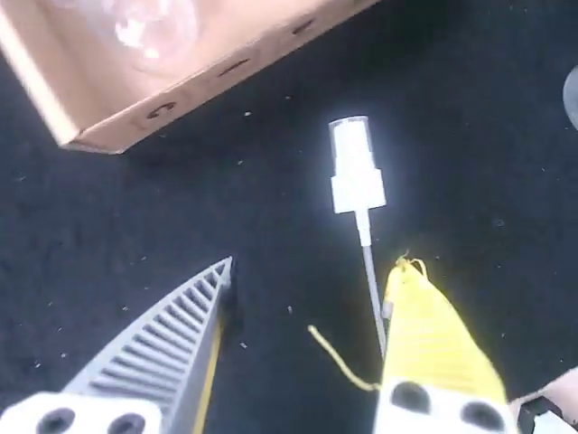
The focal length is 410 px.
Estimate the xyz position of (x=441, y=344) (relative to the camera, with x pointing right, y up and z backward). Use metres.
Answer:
(0.036, -0.030, -0.092)

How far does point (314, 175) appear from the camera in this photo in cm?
20.7

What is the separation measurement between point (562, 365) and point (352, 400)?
0.114 metres

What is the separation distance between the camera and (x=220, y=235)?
0.676 ft

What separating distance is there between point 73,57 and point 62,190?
63 millimetres

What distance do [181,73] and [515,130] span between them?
0.171 m

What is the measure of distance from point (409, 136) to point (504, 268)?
8.5 centimetres

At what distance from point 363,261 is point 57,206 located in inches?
6.08

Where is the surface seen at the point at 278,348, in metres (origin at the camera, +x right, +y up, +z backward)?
(-0.001, -0.070, -0.210)

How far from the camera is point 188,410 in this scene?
3.32 inches

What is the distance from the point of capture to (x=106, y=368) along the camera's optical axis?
0.282ft

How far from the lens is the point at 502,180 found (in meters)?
0.212

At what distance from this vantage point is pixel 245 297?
0.682 ft

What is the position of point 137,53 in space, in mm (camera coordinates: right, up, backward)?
(-68, 76, -198)

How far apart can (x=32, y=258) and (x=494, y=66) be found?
25.0cm

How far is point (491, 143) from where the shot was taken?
0.211 m

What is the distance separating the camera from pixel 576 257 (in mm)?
215

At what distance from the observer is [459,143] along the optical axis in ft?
0.690
